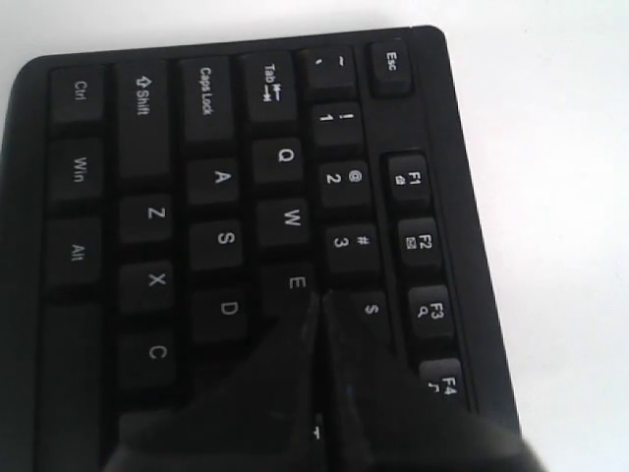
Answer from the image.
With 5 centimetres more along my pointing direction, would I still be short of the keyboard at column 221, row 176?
nope
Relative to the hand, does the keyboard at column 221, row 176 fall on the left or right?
left
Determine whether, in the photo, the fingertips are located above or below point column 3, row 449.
above
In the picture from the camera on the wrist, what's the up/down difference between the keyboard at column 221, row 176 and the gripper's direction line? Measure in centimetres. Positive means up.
+3.6
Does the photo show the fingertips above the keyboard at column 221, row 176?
nope
